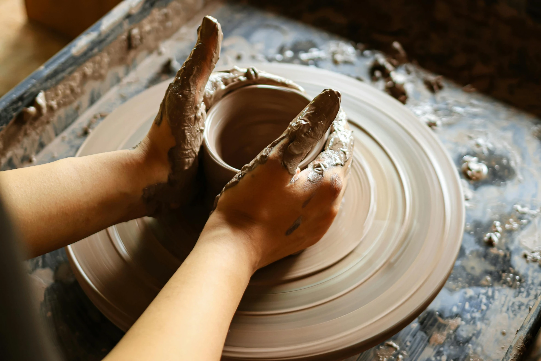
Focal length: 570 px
1. Which of the spinning clay cylinder or the spot at pixel 515,117 is the shorter distance from the camera?
spinning clay cylinder
2. Give me the depth of the spot at pixel 79,176. I need it in millimetres.
430
3. Estimate how far the spinning clay cylinder located at 249,129 lies from the spot at pixel 382,174 in the physical scene. I need it in millimetres.
132
4. Depth estimate for the spot at pixel 382,174, please. I need it in millimetres.
532
5. Calculate the distance from the spot at pixel 79,176 to the spot at pixel 515,117. I need it in millimetres.
495
6. Range to the spot at pixel 392,143? I need it in millimetres.
556
